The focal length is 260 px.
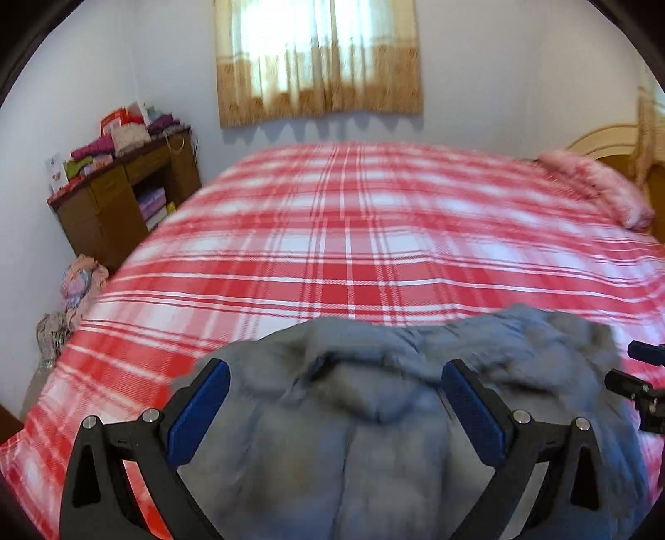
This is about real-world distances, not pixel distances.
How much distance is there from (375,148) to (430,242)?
2.408ft

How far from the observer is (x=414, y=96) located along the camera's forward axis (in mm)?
1410

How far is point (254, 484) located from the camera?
14.2cm

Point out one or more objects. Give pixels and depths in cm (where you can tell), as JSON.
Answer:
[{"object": "brown wooden desk", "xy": [121, 200], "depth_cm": 111.4}, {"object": "curtained window", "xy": [320, 58]}, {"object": "headboard", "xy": [607, 141]}, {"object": "pink pillow", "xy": [599, 187]}, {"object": "large grey-blue garment", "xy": [374, 416], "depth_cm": 18.2}]

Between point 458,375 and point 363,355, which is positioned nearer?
point 458,375

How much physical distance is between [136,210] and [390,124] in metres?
1.885

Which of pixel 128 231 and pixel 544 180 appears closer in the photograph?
pixel 544 180

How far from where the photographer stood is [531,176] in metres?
0.739

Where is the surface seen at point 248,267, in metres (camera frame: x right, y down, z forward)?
(-0.135, -0.028, 0.385)

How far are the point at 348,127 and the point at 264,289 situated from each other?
5.843 ft

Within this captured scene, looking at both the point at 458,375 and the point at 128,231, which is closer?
the point at 458,375

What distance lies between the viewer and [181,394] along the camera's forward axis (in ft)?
0.257

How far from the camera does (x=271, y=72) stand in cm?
132.4

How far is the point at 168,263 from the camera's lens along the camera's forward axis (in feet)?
1.352

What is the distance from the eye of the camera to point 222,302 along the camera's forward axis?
0.328 metres

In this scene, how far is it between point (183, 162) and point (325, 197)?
186.2 cm

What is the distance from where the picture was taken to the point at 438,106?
147.5 centimetres

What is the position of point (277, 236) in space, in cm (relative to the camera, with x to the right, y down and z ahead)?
(-10.4, -8.8, 45.0)
